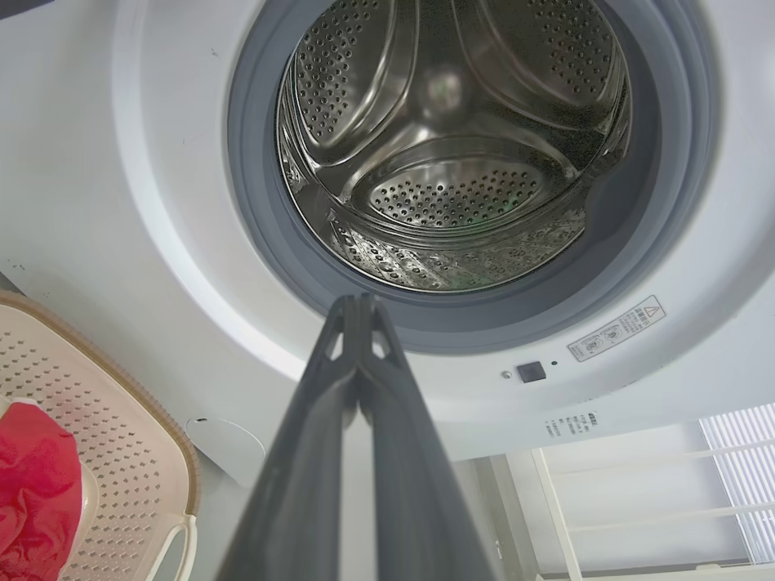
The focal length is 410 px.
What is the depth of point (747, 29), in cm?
21.8
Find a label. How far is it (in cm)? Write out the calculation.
Position in the image: (646, 313)
Edge pixels: (575, 356), (660, 305)
Apparent span = √((660 - 575)² + (356 - 305)²) = 99 px
Actual span ≈ 8.3 cm
Distance = focal length · actual span / apparent span = 410 · 8.3 / 99 = 34.4 cm
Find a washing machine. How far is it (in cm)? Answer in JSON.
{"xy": [660, 250], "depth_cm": 30.3}
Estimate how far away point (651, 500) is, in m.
1.85
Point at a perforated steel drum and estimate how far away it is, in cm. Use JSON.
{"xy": [453, 100], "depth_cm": 61.9}
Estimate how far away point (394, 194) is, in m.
0.73
